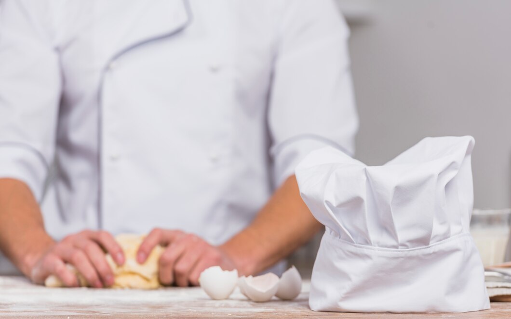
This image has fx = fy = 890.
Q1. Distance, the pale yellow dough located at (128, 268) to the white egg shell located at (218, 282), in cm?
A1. Roughly 25.3 centimetres.

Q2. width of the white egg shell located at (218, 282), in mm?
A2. Roughly 45 millimetres.

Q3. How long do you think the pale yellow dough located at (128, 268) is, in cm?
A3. Roughly 18.8 centimetres.

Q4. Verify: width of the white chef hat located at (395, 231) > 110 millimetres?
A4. Yes.

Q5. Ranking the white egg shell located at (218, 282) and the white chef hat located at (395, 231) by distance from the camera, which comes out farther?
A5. The white egg shell.

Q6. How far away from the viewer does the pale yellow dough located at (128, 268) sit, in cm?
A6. Roughly 144.6 centimetres.

